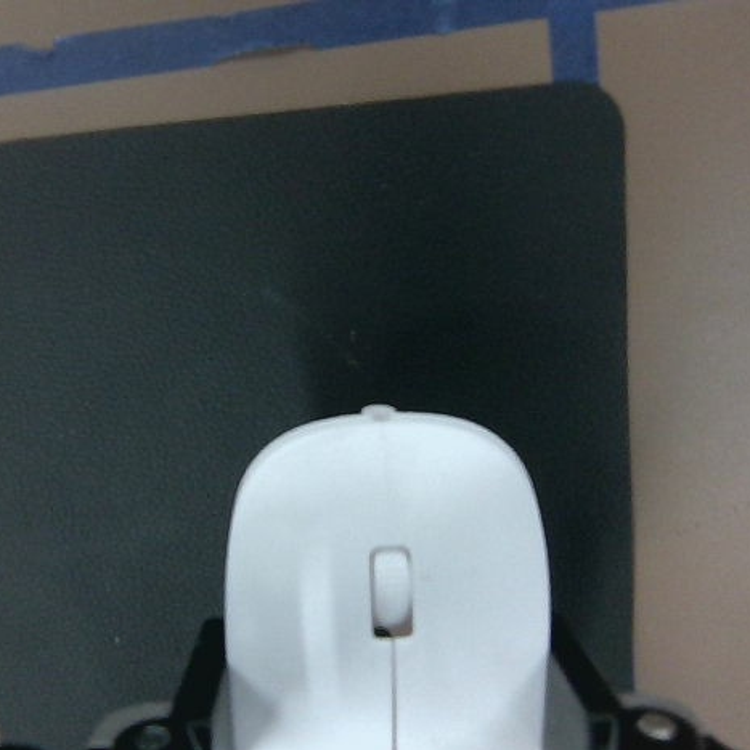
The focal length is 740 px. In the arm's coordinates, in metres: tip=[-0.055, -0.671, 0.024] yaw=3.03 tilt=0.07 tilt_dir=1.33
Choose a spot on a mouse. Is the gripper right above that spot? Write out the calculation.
Mouse: at (389, 619)
Where the gripper would land: (382, 659)
Gap right in the picture ≈ 0.000 m
Gap up in the picture ≈ 0.021 m
Picture right, in the arm's axes = (cos(yaw), sin(yaw)) = (cos(3.03), sin(3.03)) = (-0.994, 0.111)
Picture up, in the arm's axes = (-sin(yaw), cos(yaw)) = (-0.111, -0.994)
Move = gap right · picture right + gap up · picture up = 0.000 · (-0.994, 0.111) + 0.021 · (-0.111, -0.994) = (-0.002, -0.021) m
New position = tip + move = (-0.055, -0.671) + (-0.002, -0.021) = (-0.057, -0.692) m
Length of the move = √((-0.002)² + (-0.021)²) = 0.021 m
Lined up (within 0.02 m)? 0.021 ≥ 0.02, so no
